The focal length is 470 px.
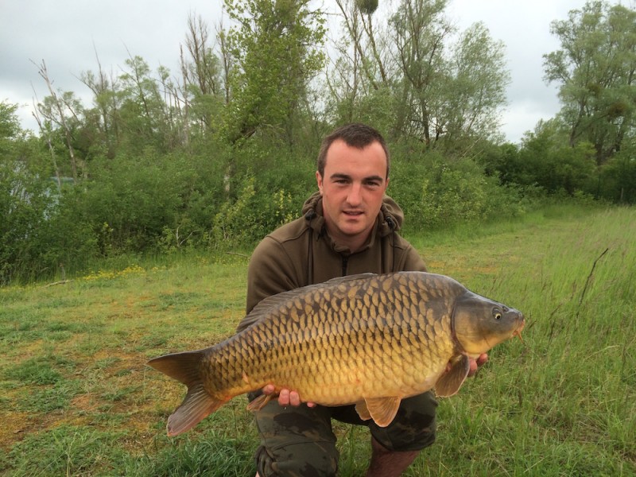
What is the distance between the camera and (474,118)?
16.2 m

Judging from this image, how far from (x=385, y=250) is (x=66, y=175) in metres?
21.0

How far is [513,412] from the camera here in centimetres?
210

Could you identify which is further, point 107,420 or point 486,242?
point 486,242

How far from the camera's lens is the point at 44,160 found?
7.20 metres

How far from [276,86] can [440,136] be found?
8.27m

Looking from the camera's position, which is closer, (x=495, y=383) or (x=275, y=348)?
(x=275, y=348)

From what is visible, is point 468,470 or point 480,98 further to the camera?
point 480,98

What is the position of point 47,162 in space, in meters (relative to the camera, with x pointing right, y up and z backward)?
(-4.06, 1.14, -7.03)

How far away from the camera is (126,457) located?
71.8 inches

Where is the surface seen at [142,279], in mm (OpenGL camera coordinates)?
(-2152, -503, -5762)

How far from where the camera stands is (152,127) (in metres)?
21.7

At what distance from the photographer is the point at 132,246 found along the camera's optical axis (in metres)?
7.96

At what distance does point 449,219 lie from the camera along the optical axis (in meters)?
10.9

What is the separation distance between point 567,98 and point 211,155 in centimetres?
1719

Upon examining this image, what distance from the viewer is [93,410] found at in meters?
2.29

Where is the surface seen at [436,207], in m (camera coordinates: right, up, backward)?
(2.80, 0.72, -11.05)

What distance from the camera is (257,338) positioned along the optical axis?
1.36m

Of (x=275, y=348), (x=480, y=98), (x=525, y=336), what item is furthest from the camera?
(x=480, y=98)

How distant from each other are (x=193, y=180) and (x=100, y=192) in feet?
6.23

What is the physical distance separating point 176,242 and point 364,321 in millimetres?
7239

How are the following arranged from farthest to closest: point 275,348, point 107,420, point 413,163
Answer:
1. point 413,163
2. point 107,420
3. point 275,348

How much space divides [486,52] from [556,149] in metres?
4.62
